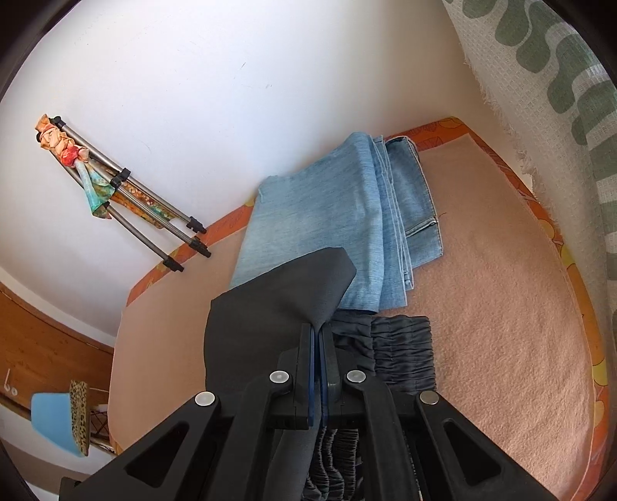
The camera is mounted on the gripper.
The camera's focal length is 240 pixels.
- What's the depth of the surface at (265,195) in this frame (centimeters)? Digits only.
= 40.4
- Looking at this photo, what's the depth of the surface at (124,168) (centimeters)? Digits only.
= 34.4
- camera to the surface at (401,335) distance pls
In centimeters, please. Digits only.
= 17.3
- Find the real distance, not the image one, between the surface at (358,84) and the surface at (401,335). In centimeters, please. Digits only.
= 36.7
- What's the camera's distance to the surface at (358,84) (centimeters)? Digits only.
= 29.5
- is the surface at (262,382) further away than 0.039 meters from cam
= yep
